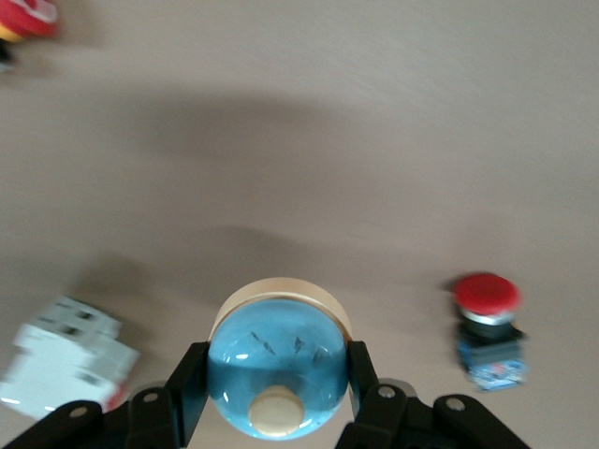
Query: For my depth test, please say which of the blue dome-shaped bell seen at x=278, y=369 and the spot at x=559, y=178 is the farther object. Reply in plain English.
Result: Looks like the spot at x=559, y=178.
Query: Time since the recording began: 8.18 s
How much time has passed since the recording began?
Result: 8.18 s have passed since the recording began.
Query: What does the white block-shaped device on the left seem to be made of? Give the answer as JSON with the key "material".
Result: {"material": "plastic"}
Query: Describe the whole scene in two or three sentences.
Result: A black gripper reaches in from the bottom of the view, with a round, shiny blue object that has a cream rim and knob between its jaws. A white block-shaped device sits to the left, and a red mushroom-style push button with a blue lower part is to the right. Part of another red object shows in the top left corner, and everything rests on a plain greyish-beige surface.
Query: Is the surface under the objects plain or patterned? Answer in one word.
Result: Plain
